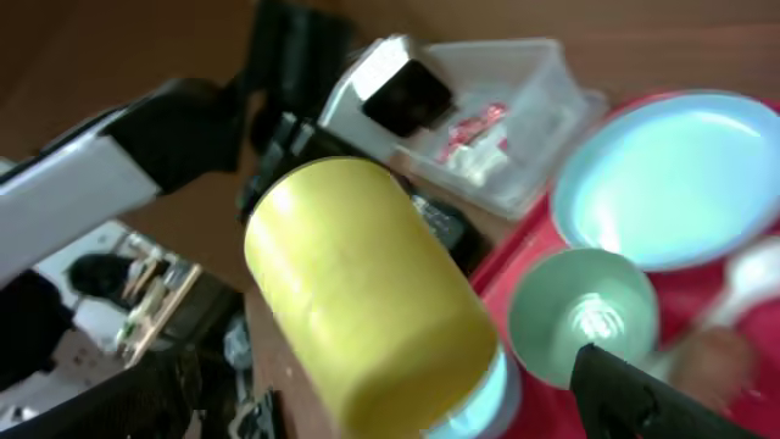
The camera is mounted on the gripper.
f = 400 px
<question>left or right of the jaws: the red tray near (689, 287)</question>
<answer>right</answer>
<question>In gripper-forward terms, how far away is the red tray from the tips, in cm? A rough figure will do.</question>
<answer>roughly 19 cm</answer>
